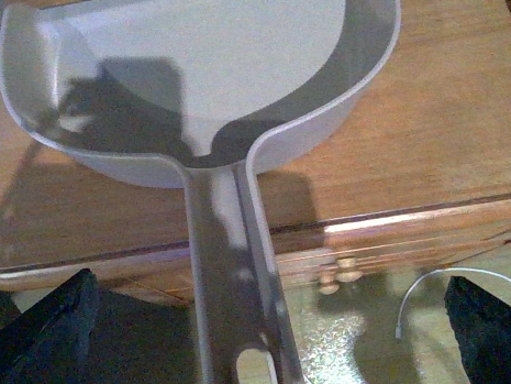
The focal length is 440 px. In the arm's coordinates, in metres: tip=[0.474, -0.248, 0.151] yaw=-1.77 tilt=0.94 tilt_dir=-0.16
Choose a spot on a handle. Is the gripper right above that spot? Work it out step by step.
Handle: pixel (233, 288)
Going straight down, the gripper lands at: (262, 323)
Gap right in the image ≈ -0.011 m
Gap up in the image ≈ 0.014 m
Image right, in the arm's axes = (cos(yaw), sin(yaw)) = (cos(-1.77), sin(-1.77)) = (-0.198, -0.980)
Image up, in the arm's axes = (-sin(yaw), cos(yaw)) = (0.980, -0.198)
Move = gap right × image right + gap up × image up = -0.011 × (-0.198, -0.980) + 0.014 × (0.980, -0.198) = (0.016, 0.008) m
Goal = tip + move = (0.474, -0.248) + (0.016, 0.008) = (0.490, -0.240) m
Length of the move = √(0.016² + 0.008²) = 0.018 m
Lined up (within 0.02 m)? 0.018 < 0.02, so yes
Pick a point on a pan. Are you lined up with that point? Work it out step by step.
Pan: pixel (211, 47)
Going straight down, the gripper lands at: (262, 323)
Gap right in the image ≈ -0.030 m
Gap up in the image ≈ 0.180 m
Image right, in the arm's axes = (cos(yaw), sin(yaw)) = (cos(-1.77), sin(-1.77)) = (-0.198, -0.980)
Image up, in the arm's axes = (-sin(yaw), cos(yaw)) = (0.980, -0.198)
Move = gap right × image right + gap up × image up = -0.030 × (-0.198, -0.980) + 0.180 × (0.980, -0.198) = (0.182, -0.006) m
Goal = tip + move = (0.474, -0.248) + (0.182, -0.006) = (0.656, -0.254) m
Length of the move = √(0.182² + (-0.006)²) = 0.182 m
Lined up (within 0.02 m)? 0.182 ≥ 0.02, so no
